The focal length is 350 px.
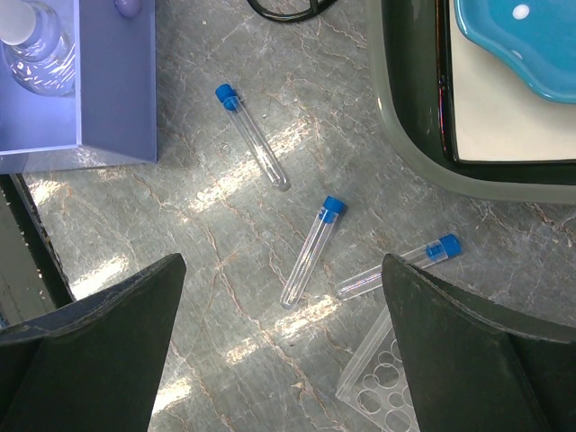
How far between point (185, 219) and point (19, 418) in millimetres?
221

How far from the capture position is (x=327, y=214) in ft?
0.785

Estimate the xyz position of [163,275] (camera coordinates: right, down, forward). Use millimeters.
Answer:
(-44, 21, 125)

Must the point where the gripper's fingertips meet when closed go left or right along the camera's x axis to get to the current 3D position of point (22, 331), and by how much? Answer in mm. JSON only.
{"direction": "left", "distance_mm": 53}

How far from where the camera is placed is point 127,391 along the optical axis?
0.317ft

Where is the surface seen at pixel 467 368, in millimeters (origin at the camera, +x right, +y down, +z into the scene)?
(42, 35, 81)

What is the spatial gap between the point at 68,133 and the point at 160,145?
9.1cm

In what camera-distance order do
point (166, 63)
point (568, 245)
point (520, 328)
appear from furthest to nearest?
1. point (166, 63)
2. point (568, 245)
3. point (520, 328)

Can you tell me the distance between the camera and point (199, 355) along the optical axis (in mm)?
273

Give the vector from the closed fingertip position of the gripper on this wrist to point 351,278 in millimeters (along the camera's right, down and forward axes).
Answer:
(47, 22, 93)

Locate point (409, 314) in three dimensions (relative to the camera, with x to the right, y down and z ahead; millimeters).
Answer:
(42, 33, 119)

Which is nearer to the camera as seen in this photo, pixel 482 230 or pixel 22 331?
pixel 22 331

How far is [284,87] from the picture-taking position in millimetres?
257

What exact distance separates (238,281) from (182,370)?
87mm

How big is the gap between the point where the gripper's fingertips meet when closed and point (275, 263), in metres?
0.109

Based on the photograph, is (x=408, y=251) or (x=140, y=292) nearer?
(x=140, y=292)

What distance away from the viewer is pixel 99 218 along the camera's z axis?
0.299m

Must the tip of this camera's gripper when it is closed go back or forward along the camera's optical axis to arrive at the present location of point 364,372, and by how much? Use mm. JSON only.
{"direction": "forward", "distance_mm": 58}

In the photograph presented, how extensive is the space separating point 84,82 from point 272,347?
8.52 inches

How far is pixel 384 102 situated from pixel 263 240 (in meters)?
0.130

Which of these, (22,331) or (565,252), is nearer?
(22,331)

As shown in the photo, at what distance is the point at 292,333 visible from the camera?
0.831 feet

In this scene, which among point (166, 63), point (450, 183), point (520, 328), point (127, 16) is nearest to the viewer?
point (520, 328)

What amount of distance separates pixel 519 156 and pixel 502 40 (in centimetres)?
5.9

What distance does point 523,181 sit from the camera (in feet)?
0.591

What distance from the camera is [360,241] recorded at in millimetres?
241

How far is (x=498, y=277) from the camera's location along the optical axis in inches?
8.61
